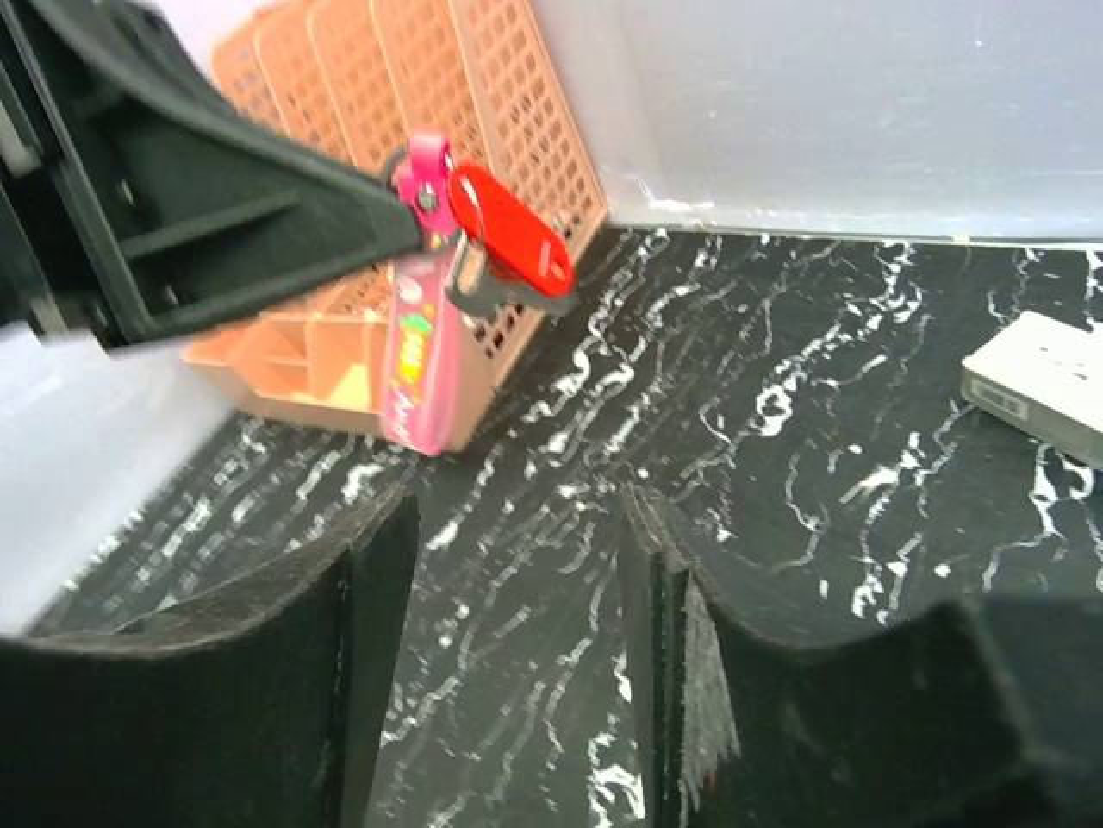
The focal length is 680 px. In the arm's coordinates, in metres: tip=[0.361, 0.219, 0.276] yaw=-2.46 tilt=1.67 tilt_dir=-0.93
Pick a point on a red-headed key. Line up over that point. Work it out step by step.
Red-headed key: pixel (488, 211)
Where the gripper would land: (751, 814)
Offset right in the image ≈ 0.004 m
Offset up in the image ≈ 0.074 m
Image right, in the arm's axes = (cos(yaw), sin(yaw)) = (cos(-2.46), sin(-2.46)) = (-0.777, -0.630)
Image up, in the arm's axes = (-sin(yaw), cos(yaw)) = (0.630, -0.777)
Move = offset right · image right + offset up · image up = 0.004 · (-0.777, -0.630) + 0.074 · (0.630, -0.777) = (0.044, -0.060) m
New position = tip + move = (0.361, 0.219) + (0.044, -0.060) = (0.405, 0.159) m
Distance to move = √(0.044² + (-0.060)²) = 0.074 m
Lined up before moving (within 0.02 m)? 0.074 ≥ 0.02, so no
